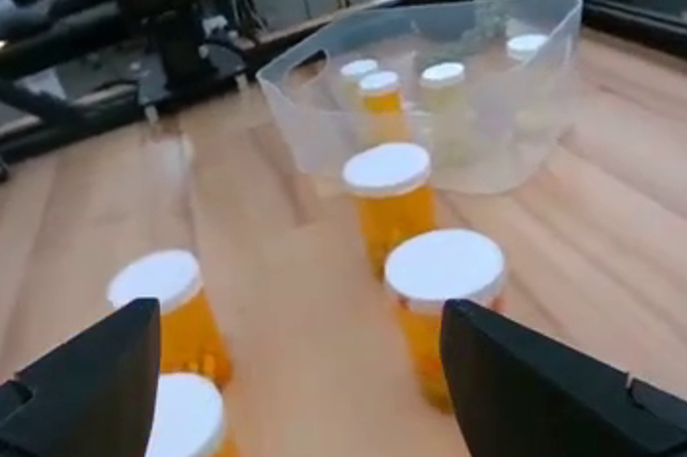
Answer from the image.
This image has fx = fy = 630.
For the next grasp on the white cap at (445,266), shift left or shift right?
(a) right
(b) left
(a)
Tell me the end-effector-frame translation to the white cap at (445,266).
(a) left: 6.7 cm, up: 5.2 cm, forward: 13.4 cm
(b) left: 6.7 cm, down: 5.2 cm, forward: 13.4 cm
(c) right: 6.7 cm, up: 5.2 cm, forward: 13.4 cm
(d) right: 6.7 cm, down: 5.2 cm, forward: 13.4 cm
(d)
